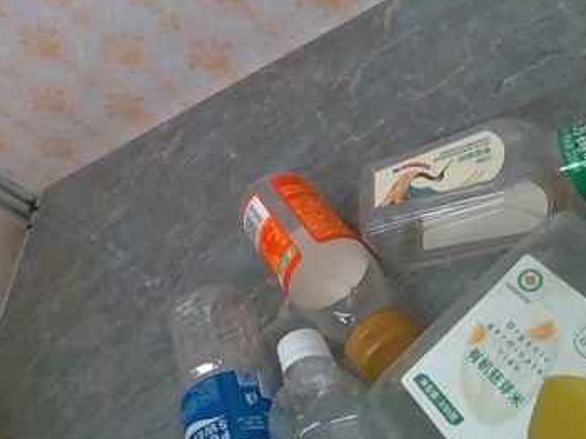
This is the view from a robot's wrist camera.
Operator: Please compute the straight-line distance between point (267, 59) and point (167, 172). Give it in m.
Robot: Point (267, 59) and point (167, 172) are 0.158 meters apart.
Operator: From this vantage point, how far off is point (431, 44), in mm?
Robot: Point (431, 44) is at a depth of 515 millimeters.
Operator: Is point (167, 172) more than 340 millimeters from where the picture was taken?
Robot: Yep
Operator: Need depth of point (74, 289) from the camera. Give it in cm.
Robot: The estimated depth of point (74, 289) from the camera is 68.9 centimeters.
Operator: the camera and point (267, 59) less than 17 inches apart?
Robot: Nope
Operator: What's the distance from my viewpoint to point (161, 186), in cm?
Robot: Relative to the camera, point (161, 186) sits at a depth of 67.4 centimeters.
